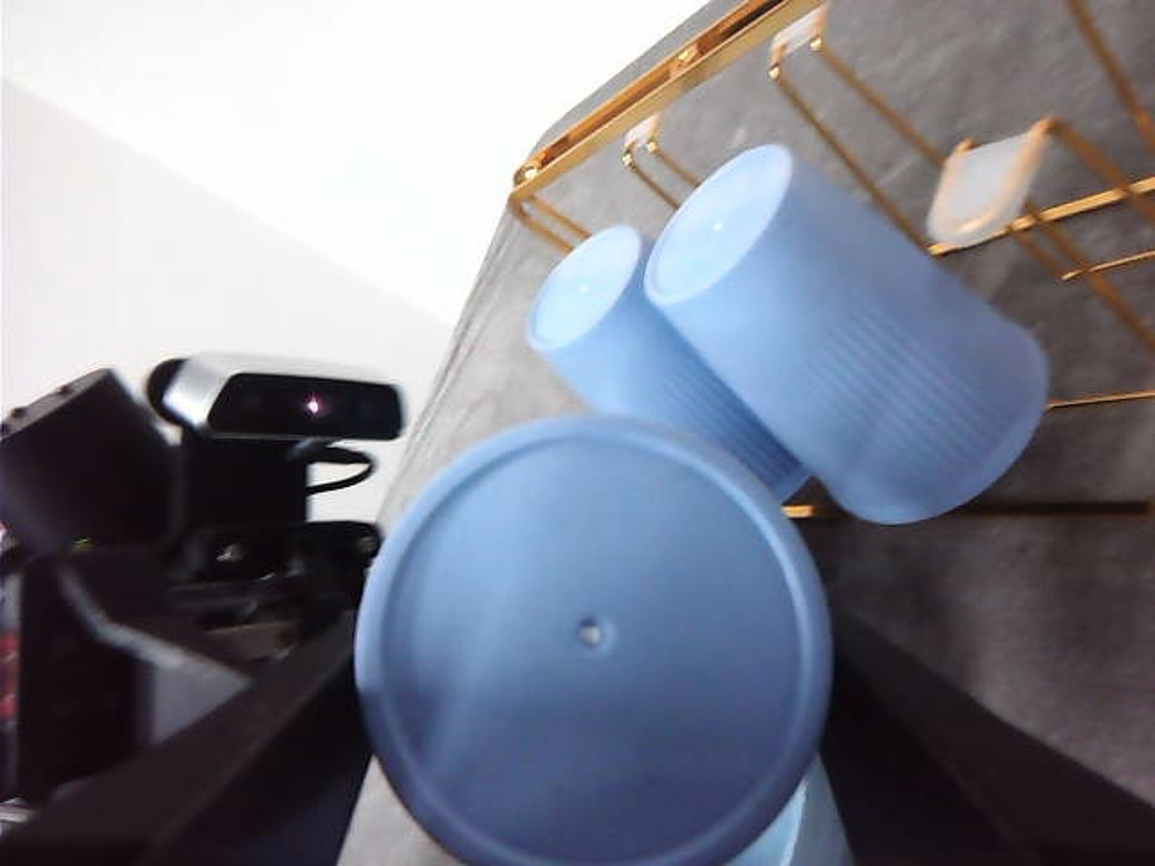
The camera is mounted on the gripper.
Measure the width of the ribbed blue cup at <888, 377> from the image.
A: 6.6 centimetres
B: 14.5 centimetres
A
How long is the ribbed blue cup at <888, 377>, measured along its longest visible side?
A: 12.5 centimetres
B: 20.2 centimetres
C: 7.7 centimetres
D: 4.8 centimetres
A
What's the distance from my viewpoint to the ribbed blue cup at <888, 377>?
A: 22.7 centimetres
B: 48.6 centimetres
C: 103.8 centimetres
A
